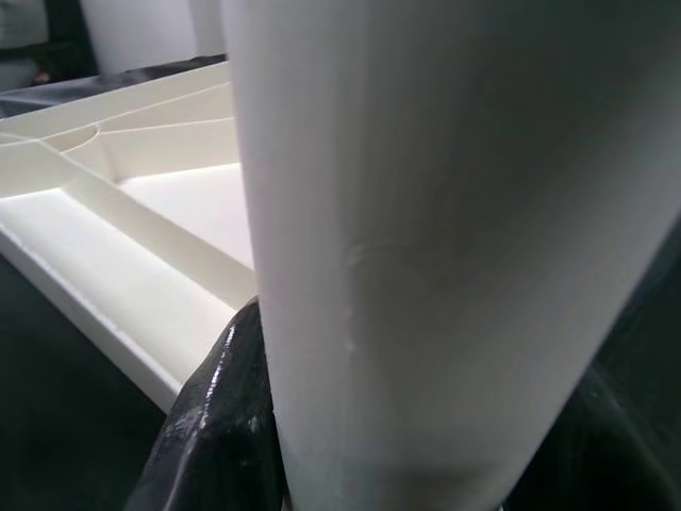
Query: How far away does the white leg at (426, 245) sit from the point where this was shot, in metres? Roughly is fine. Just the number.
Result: 0.05
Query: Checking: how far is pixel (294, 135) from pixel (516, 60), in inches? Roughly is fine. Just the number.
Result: 1
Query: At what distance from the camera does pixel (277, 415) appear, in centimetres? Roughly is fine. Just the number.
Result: 6
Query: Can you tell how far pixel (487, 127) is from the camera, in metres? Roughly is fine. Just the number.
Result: 0.05
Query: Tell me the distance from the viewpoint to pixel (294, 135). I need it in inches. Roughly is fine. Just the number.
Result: 2
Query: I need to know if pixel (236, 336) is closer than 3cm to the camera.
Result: nope
